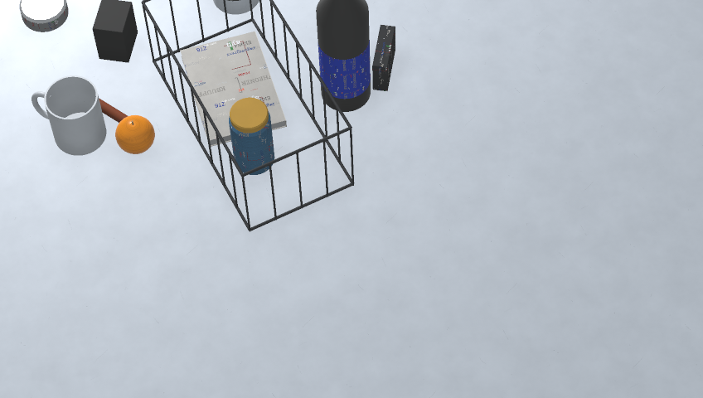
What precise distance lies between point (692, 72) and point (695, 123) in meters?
0.108

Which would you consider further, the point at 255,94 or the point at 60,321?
the point at 255,94

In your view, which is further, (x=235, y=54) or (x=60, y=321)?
(x=235, y=54)

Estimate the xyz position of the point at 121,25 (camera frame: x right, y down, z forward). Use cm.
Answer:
(-40.4, -30.5, 330.3)

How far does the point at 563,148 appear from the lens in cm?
325.3

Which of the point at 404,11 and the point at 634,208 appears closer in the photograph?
the point at 634,208

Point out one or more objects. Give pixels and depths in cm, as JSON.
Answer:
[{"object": "book", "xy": [230, 80], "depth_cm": 332.1}, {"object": "box", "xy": [384, 57], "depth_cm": 327.4}]

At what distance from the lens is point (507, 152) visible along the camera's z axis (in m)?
3.251

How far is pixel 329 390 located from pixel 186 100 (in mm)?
624

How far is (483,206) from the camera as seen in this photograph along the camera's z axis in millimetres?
3194

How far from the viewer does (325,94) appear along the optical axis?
3290mm

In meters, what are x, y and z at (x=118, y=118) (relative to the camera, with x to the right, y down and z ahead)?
(-0.408, -0.140, 3.289)

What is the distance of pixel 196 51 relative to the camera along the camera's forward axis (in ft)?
11.012

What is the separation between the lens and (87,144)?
3.247 m

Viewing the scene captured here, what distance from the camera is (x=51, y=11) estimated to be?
3393 mm

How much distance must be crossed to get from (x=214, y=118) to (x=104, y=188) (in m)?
0.226

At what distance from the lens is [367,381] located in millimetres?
3025

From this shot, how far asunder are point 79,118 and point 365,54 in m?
0.494
